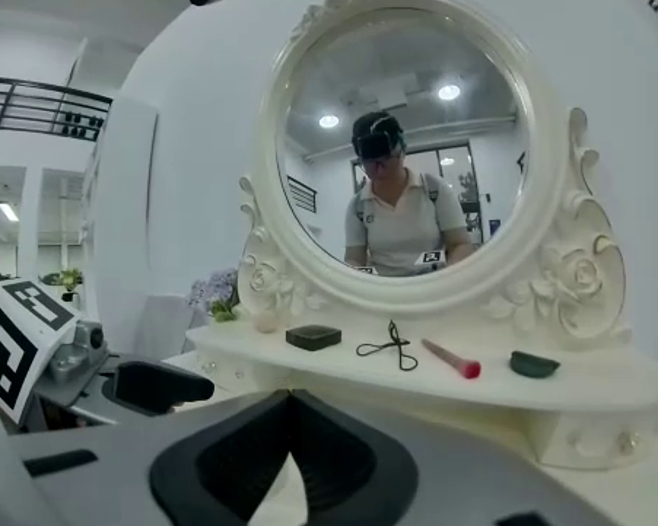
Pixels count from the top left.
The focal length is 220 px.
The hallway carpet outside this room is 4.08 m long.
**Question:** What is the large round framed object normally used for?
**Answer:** Looking at your reflection

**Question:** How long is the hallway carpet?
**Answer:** 4.08 m

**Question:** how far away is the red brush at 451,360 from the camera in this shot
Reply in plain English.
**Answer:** Around 22.1 centimeters.

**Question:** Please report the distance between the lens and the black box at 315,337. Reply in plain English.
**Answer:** Roughly 28.7 centimeters.

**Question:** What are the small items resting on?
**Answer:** A white vanity table shelf

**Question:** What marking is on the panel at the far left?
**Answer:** It has a black and white square marker pattern.

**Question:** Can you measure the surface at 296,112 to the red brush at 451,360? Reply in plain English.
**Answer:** It comes to 50.6 centimeters.

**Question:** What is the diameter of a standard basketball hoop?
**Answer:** About 46 cm (18 inches)

